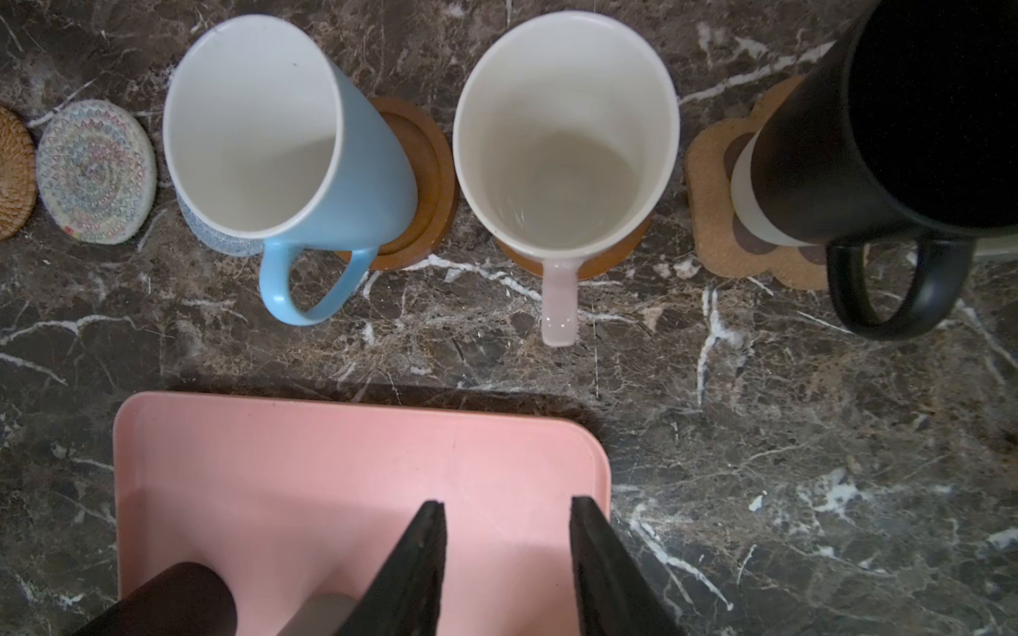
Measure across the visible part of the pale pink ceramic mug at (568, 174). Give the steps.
Real size ≈ 7.8 cm
Edge pixels: (457, 108), (644, 219)
Apparent size = √((644 − 457)² + (219 − 108)²) = 217 px
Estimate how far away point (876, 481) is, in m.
0.22
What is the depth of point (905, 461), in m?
0.21
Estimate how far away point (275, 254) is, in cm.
15.6
